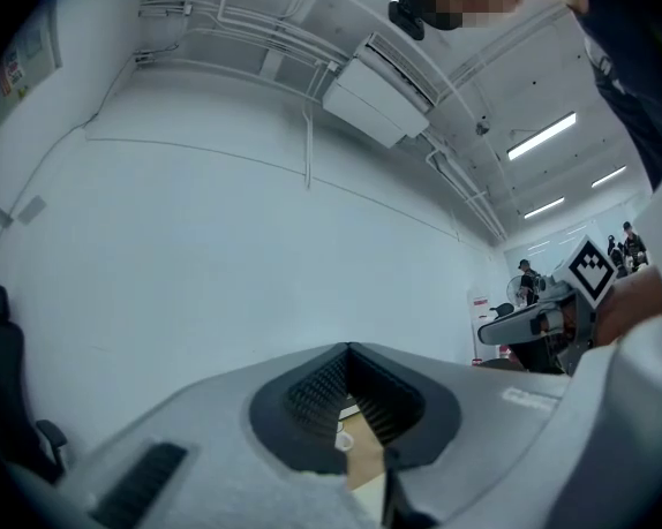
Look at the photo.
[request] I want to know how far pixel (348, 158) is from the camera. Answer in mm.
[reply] 1538 millimeters from the camera.
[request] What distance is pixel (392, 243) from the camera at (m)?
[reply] 1.498 meters.
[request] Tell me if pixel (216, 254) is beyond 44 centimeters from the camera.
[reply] Yes.
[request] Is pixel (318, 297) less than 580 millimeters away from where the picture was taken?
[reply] No.
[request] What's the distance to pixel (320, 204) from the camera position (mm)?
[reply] Estimated at 1195 millimeters.
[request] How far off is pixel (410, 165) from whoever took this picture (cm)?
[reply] Roughly 228.5 centimeters.
